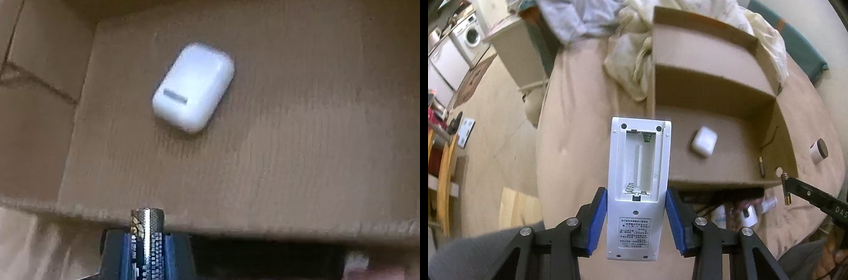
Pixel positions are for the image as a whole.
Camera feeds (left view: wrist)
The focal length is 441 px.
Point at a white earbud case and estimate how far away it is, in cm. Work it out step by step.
Location: (193, 87)
Edges: (170, 126), (216, 49)
Size in the image = sqrt((216 - 170)^2 + (126 - 49)^2) = 90 px
Physical size: about 5.7 cm
Depth = focal length * physical size / size in the image = 441 * 5.7 / 90 = 27.9 cm
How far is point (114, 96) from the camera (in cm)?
33.5
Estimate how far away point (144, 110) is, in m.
0.314
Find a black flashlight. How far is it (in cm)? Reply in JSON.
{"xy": [266, 260], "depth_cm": 19.1}
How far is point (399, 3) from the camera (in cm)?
22.9
